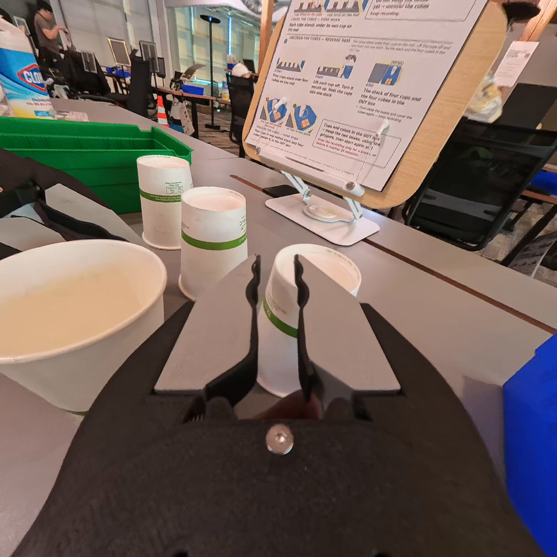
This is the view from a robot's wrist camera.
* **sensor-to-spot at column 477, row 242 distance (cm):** 139.7
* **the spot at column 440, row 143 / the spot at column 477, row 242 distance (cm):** 148.9
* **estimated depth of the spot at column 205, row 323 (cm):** 8.4
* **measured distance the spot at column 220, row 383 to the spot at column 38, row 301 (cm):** 14.0
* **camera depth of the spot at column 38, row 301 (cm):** 13.4
